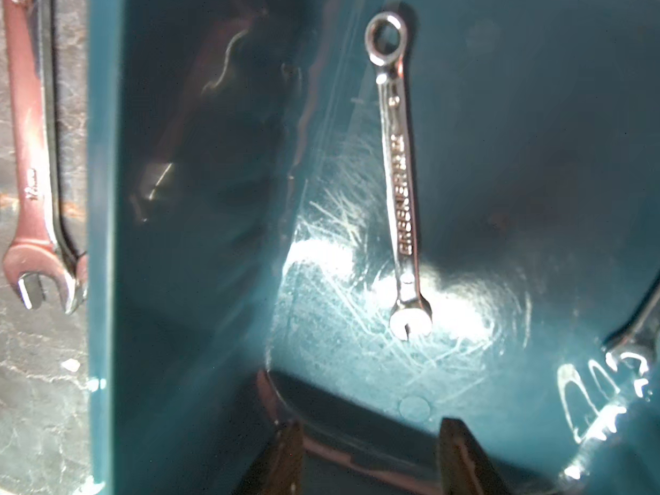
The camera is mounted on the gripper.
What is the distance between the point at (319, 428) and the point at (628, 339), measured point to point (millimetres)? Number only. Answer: 118
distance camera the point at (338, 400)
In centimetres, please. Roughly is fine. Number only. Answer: 15
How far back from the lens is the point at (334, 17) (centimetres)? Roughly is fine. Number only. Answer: 10
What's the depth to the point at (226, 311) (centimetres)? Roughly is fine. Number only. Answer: 12
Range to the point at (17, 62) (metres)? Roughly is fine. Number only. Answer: 0.14
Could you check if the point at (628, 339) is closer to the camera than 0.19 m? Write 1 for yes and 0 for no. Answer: 1
